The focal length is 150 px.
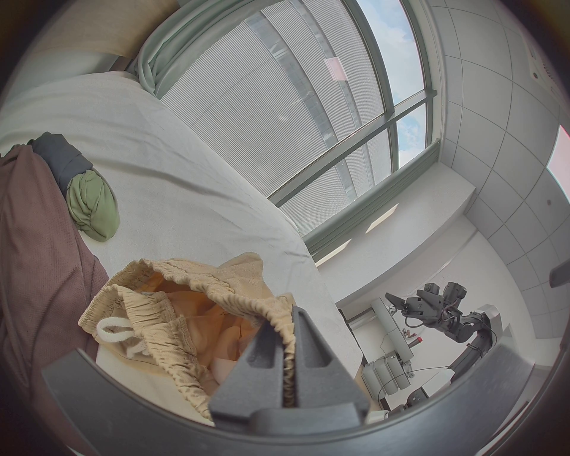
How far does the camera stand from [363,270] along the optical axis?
6.111 feet

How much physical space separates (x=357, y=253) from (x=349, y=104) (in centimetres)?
178.3

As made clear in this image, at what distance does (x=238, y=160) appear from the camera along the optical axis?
1.206 metres

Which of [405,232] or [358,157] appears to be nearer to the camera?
[358,157]

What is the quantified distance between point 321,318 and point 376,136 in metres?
1.793

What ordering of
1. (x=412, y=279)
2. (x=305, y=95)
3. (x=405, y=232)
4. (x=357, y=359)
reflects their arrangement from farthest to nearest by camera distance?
(x=412, y=279), (x=405, y=232), (x=305, y=95), (x=357, y=359)

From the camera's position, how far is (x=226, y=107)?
0.884 m

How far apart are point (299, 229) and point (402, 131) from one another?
5.987 ft

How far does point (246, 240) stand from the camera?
0.596m

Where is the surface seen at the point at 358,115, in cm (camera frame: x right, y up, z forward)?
(73.3, 112.0, 123.6)

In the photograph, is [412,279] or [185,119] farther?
[412,279]

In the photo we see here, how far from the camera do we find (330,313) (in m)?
0.887

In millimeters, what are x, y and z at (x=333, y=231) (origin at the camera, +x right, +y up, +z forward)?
(659, -43, 2018)

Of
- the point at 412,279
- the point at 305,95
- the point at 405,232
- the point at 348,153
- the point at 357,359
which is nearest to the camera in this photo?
the point at 357,359

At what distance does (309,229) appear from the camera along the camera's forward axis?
6.619ft

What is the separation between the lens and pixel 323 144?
1.373m

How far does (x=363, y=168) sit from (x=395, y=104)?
0.881 metres

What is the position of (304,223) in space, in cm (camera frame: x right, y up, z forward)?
(23.8, 5.9, 188.5)

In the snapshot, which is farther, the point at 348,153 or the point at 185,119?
the point at 348,153

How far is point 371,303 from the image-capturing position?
1.945m

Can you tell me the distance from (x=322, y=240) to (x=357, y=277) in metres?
0.680

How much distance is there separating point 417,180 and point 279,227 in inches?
92.51

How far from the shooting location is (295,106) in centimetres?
104.3
